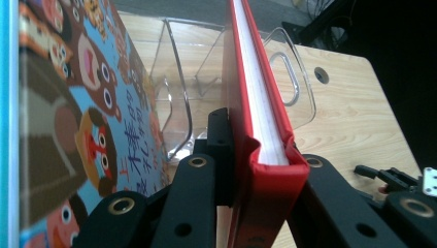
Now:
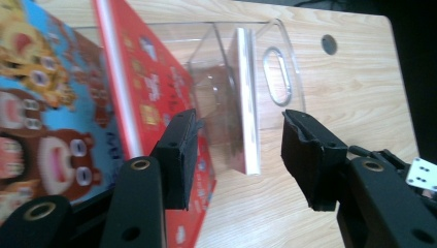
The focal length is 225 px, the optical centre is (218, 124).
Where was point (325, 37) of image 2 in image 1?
[316, 70]
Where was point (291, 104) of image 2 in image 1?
[298, 103]
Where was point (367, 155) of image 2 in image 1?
[375, 175]
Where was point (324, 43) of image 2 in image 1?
[316, 75]
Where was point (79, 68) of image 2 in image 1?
[112, 24]
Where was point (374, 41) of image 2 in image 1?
[360, 76]
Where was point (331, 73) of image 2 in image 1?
[327, 99]
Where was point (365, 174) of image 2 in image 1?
on the gripper
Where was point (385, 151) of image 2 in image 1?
[393, 169]
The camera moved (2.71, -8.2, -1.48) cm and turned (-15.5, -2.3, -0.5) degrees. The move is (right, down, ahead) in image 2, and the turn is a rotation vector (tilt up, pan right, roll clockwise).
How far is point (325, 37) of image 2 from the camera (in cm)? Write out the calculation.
In image 1: (316, 70)
Lens distortion: small
Corrected for the turn = (316, 70) rotated by (15.5, 2.3, 0.5) degrees = (340, -2)
Disparity in y = -2 - 37 = -39 px
Pixels from centre = -2 - 124 = -126 px
Depth = (focal length * move down - pixels from centre * move ahead) / disparity = (225 * (-8.2) - (-126) * (-1.48)) / (-39) = (-1845 - 186.48) / (-39) = -2031.48 / (-39) = 52.1 cm
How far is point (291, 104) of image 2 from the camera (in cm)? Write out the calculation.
In image 1: (298, 103)
Lens distortion: small
Corrected for the turn = (298, 103) rotated by (15.5, 2.3, 0.5) degrees = (314, 38)
Disparity in y = 38 - 104 = -66 px
Pixels from centre = 38 - 124 = -86 px
Depth = (focal length * move down - pixels from centre * move ahead) / disparity = (225 * (-8.2) - (-86) * (-1.48)) / (-66) = (-1845 - 127.28) / (-66) = -1972.28 / (-66) = 29.9 cm
